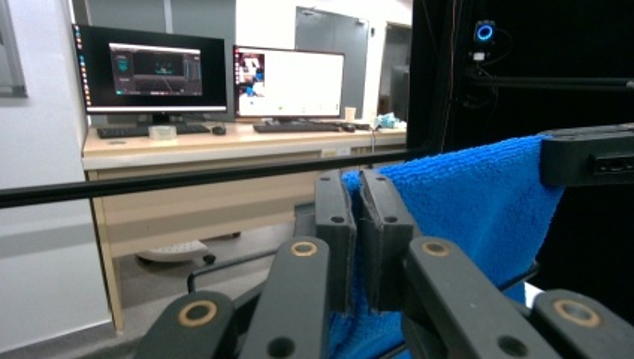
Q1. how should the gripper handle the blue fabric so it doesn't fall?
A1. pinch it firmly by the top edge

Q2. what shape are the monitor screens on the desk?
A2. they're wide rectangles.

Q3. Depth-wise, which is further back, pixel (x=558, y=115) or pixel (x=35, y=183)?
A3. Pixel (x=558, y=115)

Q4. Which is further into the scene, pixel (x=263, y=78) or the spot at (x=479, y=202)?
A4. Pixel (x=263, y=78)

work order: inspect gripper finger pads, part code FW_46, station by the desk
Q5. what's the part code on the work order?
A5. FW_46

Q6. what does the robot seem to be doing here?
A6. holding up a blue towel

